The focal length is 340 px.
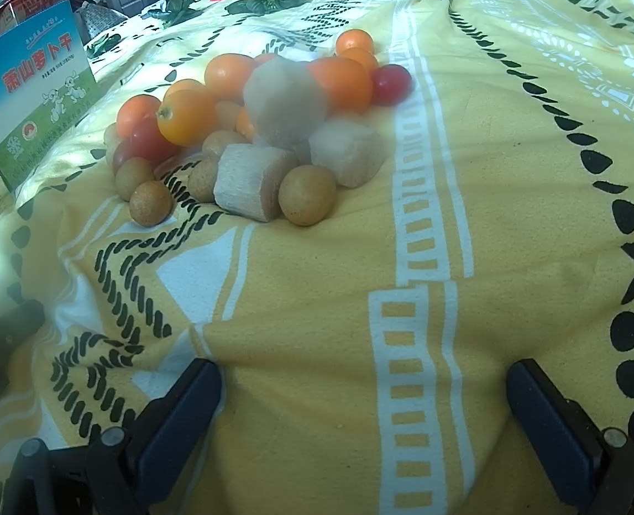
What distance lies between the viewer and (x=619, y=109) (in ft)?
0.502

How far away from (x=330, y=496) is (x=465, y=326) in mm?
61

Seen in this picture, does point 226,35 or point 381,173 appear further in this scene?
point 226,35

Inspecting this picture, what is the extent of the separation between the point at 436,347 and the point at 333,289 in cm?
3.8

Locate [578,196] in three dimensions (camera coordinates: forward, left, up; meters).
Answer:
(0.105, -0.103, 0.026)

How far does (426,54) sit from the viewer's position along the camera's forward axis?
23.6 cm

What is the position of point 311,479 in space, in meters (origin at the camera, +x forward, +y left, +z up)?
(0.075, 0.003, -0.057)

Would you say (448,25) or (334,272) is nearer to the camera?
(334,272)

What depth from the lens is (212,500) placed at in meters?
0.075

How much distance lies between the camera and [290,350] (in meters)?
0.097

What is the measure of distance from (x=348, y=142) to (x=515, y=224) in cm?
7.5

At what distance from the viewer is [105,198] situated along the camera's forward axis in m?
0.175

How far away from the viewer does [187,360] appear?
10.2cm

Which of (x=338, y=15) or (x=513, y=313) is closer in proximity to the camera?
(x=513, y=313)

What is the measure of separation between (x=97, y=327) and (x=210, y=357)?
0.056m

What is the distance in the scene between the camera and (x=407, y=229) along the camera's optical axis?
0.119 m

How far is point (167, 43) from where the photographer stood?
370 mm
